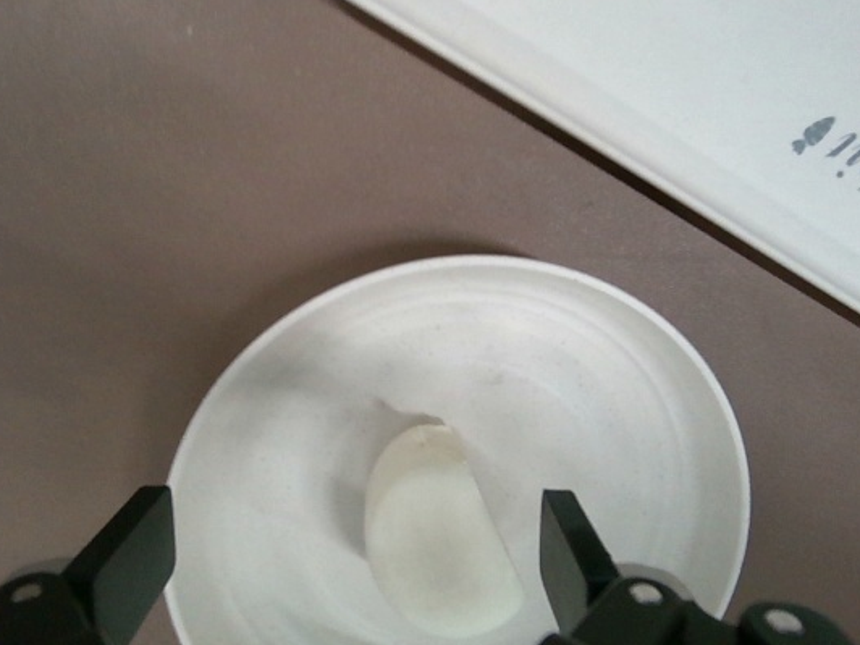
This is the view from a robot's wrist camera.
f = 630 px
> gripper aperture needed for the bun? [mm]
approximately 37 mm
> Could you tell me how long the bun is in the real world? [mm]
approximately 59 mm
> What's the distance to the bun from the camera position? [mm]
approximately 174 mm
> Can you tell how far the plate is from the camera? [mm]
approximately 196 mm
